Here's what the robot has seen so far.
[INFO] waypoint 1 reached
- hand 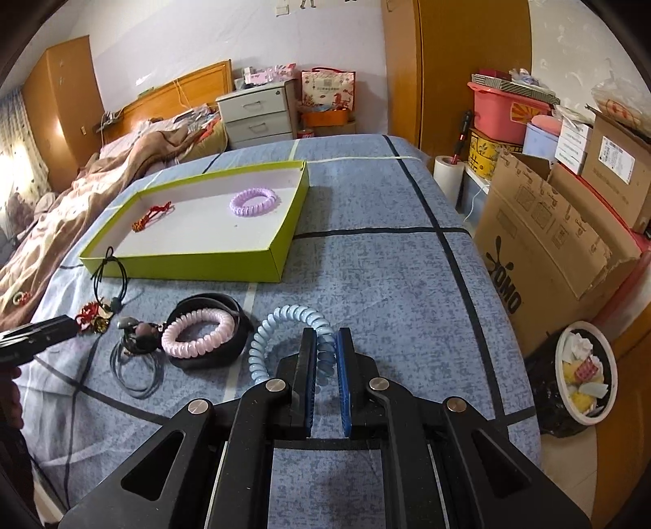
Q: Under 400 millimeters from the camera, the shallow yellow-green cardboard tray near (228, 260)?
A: yes
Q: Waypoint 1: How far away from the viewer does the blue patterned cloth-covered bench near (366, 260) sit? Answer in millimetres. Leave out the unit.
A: 189
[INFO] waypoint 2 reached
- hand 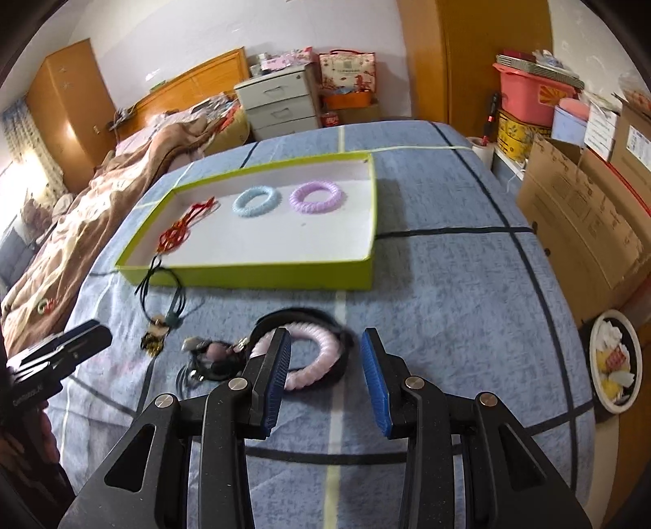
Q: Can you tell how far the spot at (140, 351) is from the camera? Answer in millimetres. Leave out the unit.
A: 177
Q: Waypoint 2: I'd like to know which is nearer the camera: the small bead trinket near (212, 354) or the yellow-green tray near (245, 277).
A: small bead trinket
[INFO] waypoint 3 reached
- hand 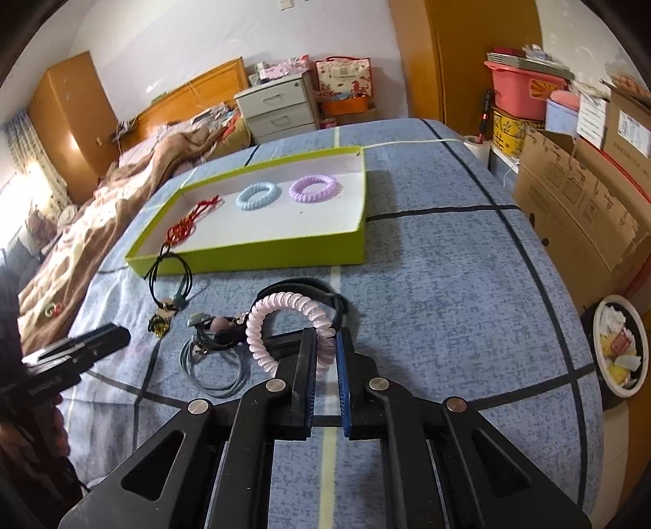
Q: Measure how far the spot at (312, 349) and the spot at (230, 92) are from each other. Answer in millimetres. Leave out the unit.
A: 1894
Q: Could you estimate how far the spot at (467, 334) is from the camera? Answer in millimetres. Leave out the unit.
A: 132
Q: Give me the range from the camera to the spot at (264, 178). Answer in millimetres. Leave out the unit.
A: 300
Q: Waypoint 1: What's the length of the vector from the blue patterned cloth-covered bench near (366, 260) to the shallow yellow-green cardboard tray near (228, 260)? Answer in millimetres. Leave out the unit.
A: 102
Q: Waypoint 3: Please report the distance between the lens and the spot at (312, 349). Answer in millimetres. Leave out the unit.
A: 100
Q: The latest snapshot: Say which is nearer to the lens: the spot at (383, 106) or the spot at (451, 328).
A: spot at (451, 328)
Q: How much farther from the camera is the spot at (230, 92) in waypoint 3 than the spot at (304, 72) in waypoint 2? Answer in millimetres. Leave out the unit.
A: 355
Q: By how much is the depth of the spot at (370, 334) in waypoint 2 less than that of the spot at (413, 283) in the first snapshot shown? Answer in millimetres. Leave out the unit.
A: 54
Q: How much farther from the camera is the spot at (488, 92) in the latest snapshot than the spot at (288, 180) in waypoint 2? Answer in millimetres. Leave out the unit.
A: 361
